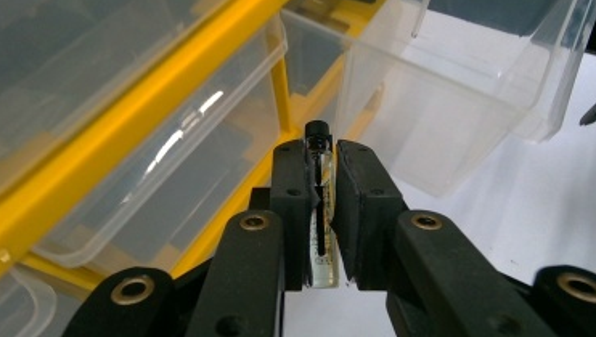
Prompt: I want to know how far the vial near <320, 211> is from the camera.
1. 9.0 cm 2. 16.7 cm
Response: 1

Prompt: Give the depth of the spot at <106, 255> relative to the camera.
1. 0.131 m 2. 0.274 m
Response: 1

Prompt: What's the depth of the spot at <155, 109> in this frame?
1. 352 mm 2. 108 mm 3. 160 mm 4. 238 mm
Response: 2

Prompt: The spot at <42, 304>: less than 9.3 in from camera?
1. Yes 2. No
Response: 1

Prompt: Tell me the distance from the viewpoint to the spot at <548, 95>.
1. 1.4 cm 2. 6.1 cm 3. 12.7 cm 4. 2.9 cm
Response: 3

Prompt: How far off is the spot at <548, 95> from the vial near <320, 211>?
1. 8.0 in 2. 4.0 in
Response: 2

